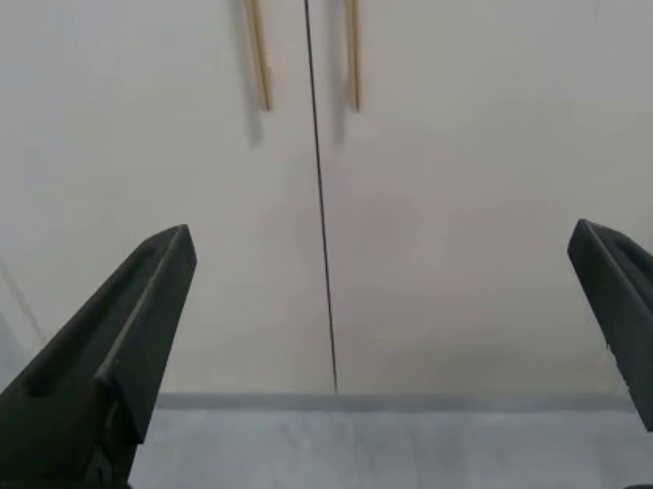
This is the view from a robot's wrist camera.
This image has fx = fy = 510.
Roughly how far is the surface at (639, 165) from the surface at (317, 475) in the actual scene?
a: 63.6 cm b: 108.2 cm
-> a: 63.6 cm
Roughly how far is the surface at (614, 162) from the surface at (334, 112) in the actual scene?
a: 43.3 cm b: 28.9 cm
-> b: 28.9 cm
Roughly how far is the surface at (331, 234) from the surface at (70, 134) in the actual scene?
a: 55.0 cm b: 105.4 cm c: 28.8 cm d: 15.0 cm
-> c: 28.8 cm
Could you estimate how far the surface at (639, 165) is from the camera?
a: 89.5 cm b: 50.4 cm c: 159.0 cm d: 28.3 cm
-> b: 50.4 cm
Going by depth from the camera, is the surface at (614, 162) the nearer one relative to the surface at (317, 475)?
a: Yes b: No
-> a: Yes
How much farther away does the surface at (331, 234) sit than the surface at (334, 112)?
a: 15.7 cm b: 9.1 cm c: 3.0 cm d: 5.2 cm
-> b: 9.1 cm
the depth at the surface at (362, 413)?
a: 87.0 cm b: 34.7 cm c: 137.8 cm d: 55.0 cm
-> a: 87.0 cm
